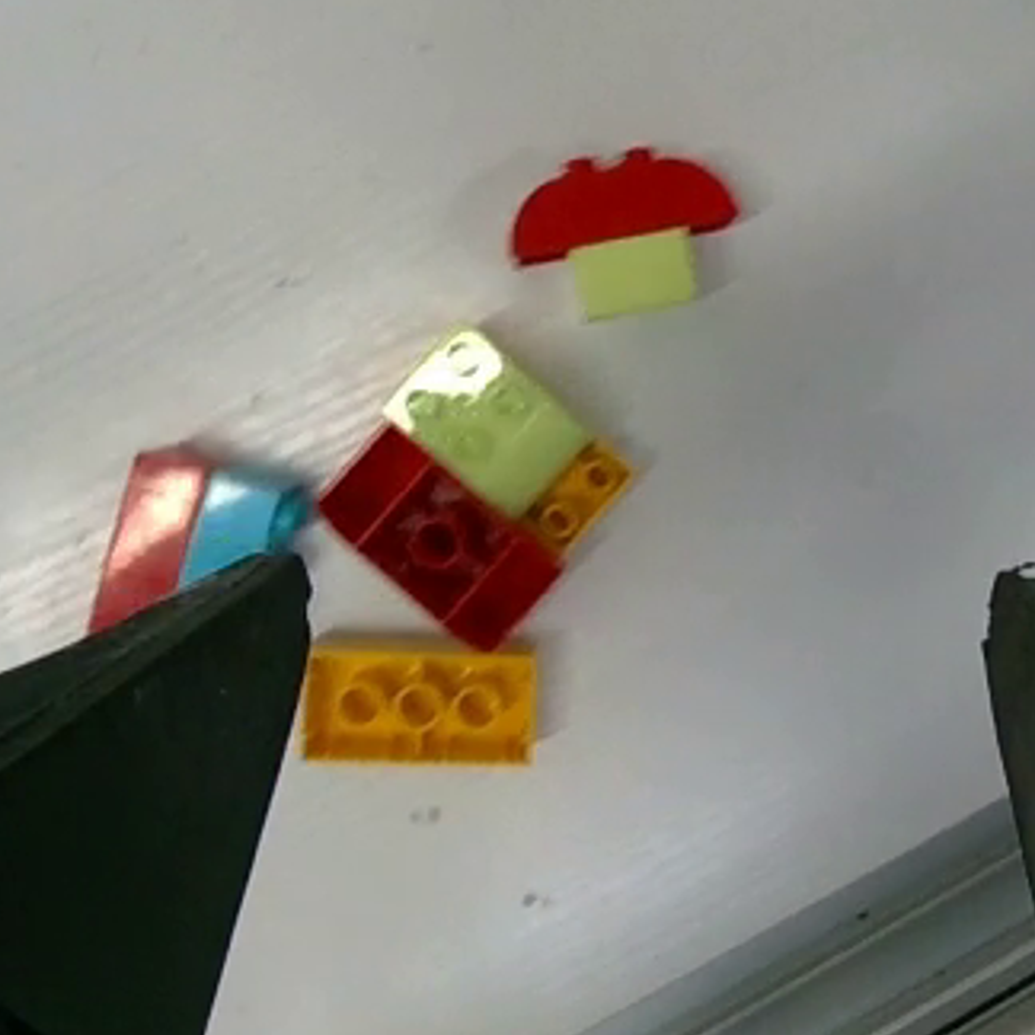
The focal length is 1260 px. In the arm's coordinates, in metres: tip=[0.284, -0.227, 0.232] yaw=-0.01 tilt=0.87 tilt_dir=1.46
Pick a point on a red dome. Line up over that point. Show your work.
Red dome: at (621, 206)
Spot straight below the gripper: (581, 496)
Offset right in the image ~ 0.009 m
Offset up in the image ~ 0.079 m
Image right, in the arm's axes = (cos(yaw), sin(yaw)) = (cos(-0.01), sin(-0.01)) = (1.000, -0.010)
Image up, in the arm's axes = (-sin(yaw), cos(yaw)) = (0.010, 1.000)
Move = offset right * image right + offset up * image up = 0.009 * (1.000, -0.010) + 0.079 * (0.010, 1.000) = (0.010, 0.079) m
New position = tip + move = (0.284, -0.227) + (0.010, 0.079) = (0.294, -0.148) m
Length of the move = sqrt(0.010**2 + 0.079**2) = 0.080 m
Lined up before the move (within 0.02 m)? 0.080 >= 0.02, so no
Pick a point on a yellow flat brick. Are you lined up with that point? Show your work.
Yellow flat brick: at (420, 697)
Spot straight below the gripper: (581, 496)
Offset right in the image ~ -0.044 m
Offset up in the image ~ -0.056 m
Image right, in the arm's axes = (cos(yaw), sin(yaw)) = (cos(-0.01), sin(-0.01)) = (1.000, -0.010)
Image up, in the arm's axes = (-sin(yaw), cos(yaw)) = (0.010, 1.000)
Move = offset right * image right + offset up * image up = -0.044 * (1.000, -0.010) + (-0.056) * (0.010, 1.000) = (-0.045, -0.056) m
New position = tip + move = (0.284, -0.227) + (-0.045, -0.056) = (0.239, -0.283) m
Length of the move = sqrt((-0.045)**2 + (-0.056)**2) = 0.072 m
Lined up (within 0.02 m)? 0.072 >= 0.02, so no
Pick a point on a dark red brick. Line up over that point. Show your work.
Dark red brick: at (439, 531)
Spot straight below the gripper: (581, 496)
Offset right in the image ~ -0.038 m
Offset up in the image ~ -0.008 m
Image right, in the arm's axes = (cos(yaw), sin(yaw)) = (cos(-0.01), sin(-0.01)) = (1.000, -0.010)
Image up, in the arm's axes = (-sin(yaw), cos(yaw)) = (0.010, 1.000)
Move = offset right * image right + offset up * image up = -0.038 * (1.000, -0.010) + (-0.008) * (0.010, 1.000) = (-0.038, -0.008) m
New position = tip + move = (0.284, -0.227) + (-0.038, -0.008) = (0.246, -0.235) m
Length of the move = sqrt((-0.038)**2 + (-0.008)**2) = 0.039 m
Lined up before the move (within 0.02 m)? 0.039 >= 0.02, so no
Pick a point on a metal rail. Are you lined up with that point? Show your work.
Metal rail: at (947, 956)
Spot straight below the gripper: (581, 496)
Offset right in the image ~ 0.121 m
Offset up in the image ~ -0.150 m
Image right, in the arm's axes = (cos(yaw), sin(yaw)) = (cos(-0.01), sin(-0.01)) = (1.000, -0.010)
Image up, in the arm's axes = (-sin(yaw), cos(yaw)) = (0.010, 1.000)
Move = offset right * image right + offset up * image up = 0.121 * (1.000, -0.010) + (-0.150) * (0.010, 1.000) = (0.119, -0.151) m
New position = tip + move = (0.284, -0.227) + (0.119, -0.151) = (0.403, -0.378) m
Length of the move = sqrt(0.119**2 + (-0.151)**2) = 0.192 m
Lined up (within 0.02 m)? 0.192 >= 0.02, so no
